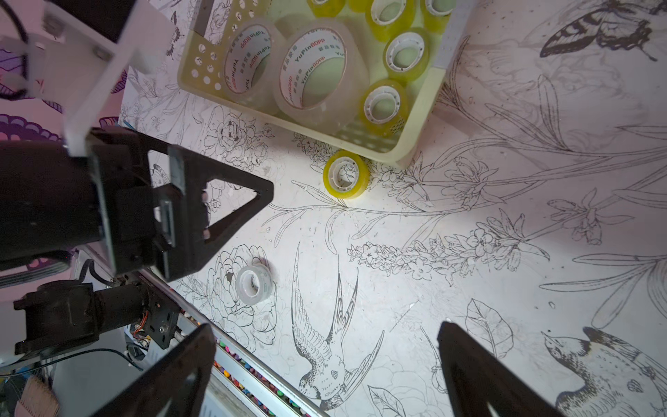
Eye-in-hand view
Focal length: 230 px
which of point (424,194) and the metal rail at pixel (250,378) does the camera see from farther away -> the metal rail at pixel (250,378)
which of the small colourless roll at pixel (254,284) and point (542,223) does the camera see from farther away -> the small colourless roll at pixel (254,284)
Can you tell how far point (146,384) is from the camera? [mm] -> 66 millimetres
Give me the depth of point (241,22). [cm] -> 31.5 centimetres
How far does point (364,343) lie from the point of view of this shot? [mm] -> 247 millimetres
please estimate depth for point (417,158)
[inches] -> 9.2 inches
